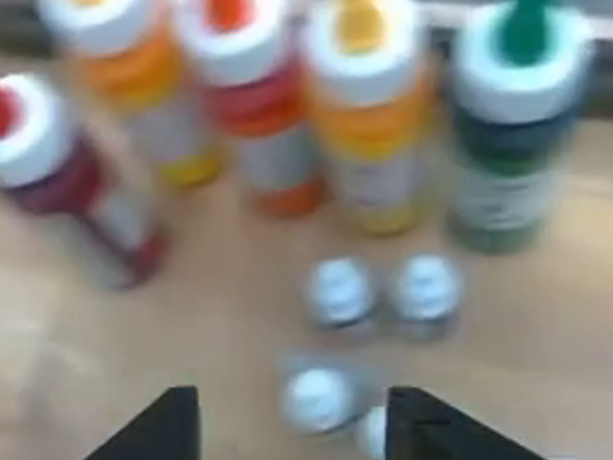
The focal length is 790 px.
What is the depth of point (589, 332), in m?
0.26
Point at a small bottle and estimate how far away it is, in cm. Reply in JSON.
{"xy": [30, 153], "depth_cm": 21.4}
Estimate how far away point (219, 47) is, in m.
0.21
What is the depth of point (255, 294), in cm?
28.7
